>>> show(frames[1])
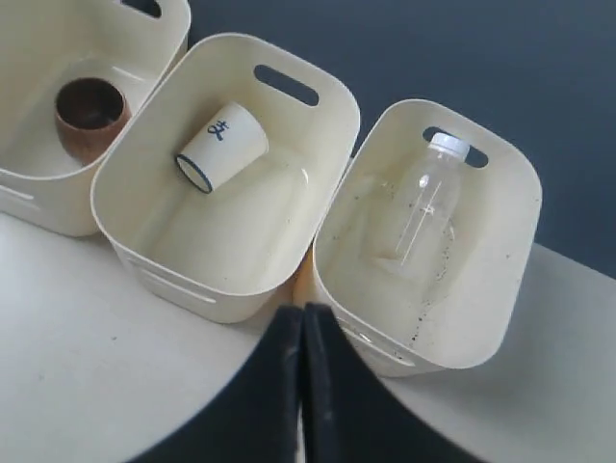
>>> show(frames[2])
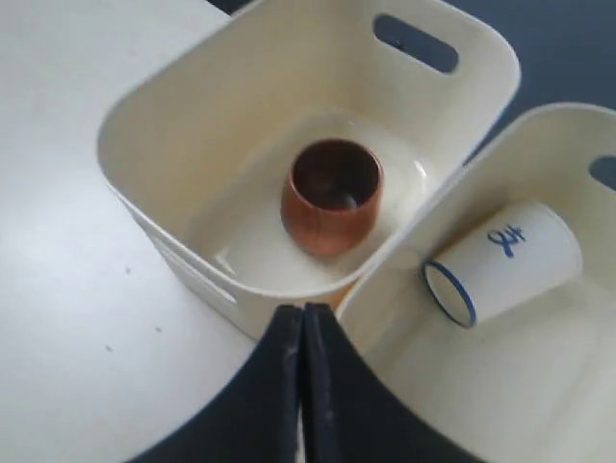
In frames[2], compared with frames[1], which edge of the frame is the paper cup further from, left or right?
left

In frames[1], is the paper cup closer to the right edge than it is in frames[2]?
no

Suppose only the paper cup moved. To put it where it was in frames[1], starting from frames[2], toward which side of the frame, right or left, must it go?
left

